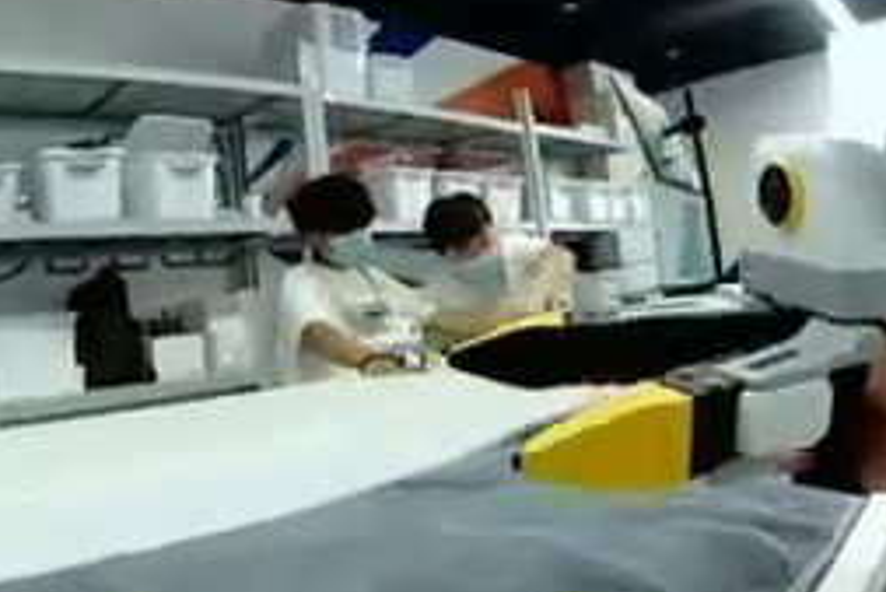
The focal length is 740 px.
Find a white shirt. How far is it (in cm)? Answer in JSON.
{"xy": [379, 310], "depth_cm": 195.3}
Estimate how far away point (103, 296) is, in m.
2.722
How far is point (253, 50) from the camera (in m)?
3.632
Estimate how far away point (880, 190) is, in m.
0.205
